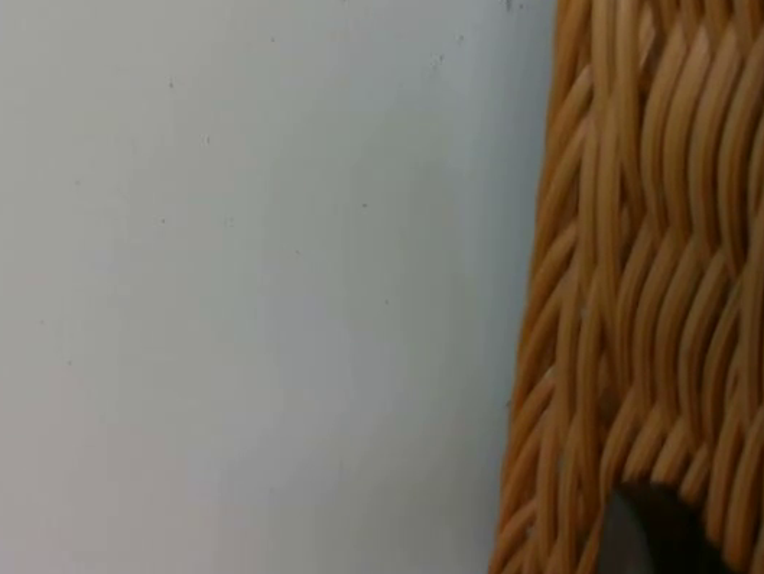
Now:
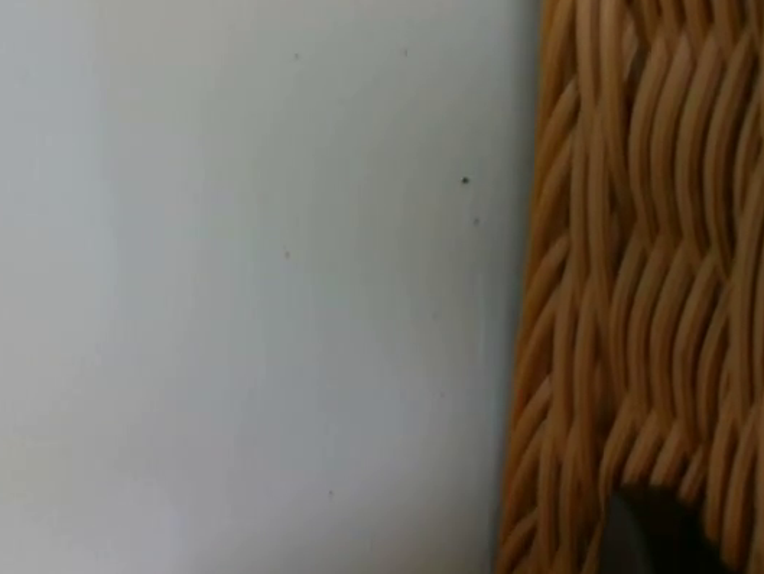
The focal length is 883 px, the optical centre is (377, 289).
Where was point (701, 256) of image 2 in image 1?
moved
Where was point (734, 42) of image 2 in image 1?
moved
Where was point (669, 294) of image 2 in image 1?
moved
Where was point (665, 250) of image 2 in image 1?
moved
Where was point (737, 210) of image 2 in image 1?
moved
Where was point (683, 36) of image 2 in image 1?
moved
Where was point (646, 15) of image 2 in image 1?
moved
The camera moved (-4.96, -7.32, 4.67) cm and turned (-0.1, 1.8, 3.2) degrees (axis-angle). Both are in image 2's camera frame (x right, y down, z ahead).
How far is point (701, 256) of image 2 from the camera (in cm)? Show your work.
Match in image 1: it moved, so can't triangulate
Depth by eye ≈ 11.2 cm
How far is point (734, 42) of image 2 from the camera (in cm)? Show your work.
Match in image 1: it moved, so can't triangulate
Depth by eye ≈ 10.5 cm
